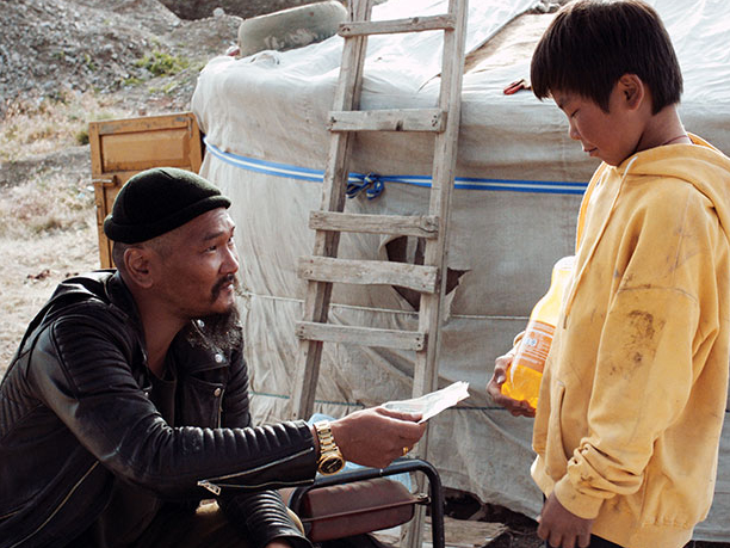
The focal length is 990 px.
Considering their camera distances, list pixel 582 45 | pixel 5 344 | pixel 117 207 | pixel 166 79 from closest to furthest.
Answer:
pixel 582 45, pixel 117 207, pixel 5 344, pixel 166 79

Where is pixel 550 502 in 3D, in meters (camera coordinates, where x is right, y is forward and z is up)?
(0.34, 1.80, -0.42)

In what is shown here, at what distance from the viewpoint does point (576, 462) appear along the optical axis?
174cm

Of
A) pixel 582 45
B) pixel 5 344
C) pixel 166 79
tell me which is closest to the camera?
pixel 582 45

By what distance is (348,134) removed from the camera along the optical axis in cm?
409

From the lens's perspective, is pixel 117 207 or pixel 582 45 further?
pixel 117 207

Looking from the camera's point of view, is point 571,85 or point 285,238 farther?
point 285,238

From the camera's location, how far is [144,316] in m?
2.25

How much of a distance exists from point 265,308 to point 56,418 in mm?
2704

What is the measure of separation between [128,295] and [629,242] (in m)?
1.10

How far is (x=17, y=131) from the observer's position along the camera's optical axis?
14.7 m

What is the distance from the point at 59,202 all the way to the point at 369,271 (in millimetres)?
7831

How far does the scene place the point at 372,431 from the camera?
2.07 m

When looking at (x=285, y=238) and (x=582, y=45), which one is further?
(x=285, y=238)

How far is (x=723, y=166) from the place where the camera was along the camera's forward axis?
1.81 m

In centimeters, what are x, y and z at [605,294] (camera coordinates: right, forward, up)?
(45, 184, -4)

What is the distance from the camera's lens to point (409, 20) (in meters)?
3.95

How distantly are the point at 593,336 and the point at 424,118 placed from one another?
2082 millimetres

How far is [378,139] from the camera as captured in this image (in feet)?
13.7

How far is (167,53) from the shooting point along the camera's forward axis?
18183mm

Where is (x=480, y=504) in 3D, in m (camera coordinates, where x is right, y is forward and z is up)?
(0.51, 4.34, -1.02)

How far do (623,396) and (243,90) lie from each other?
3246 mm

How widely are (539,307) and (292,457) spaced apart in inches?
30.2
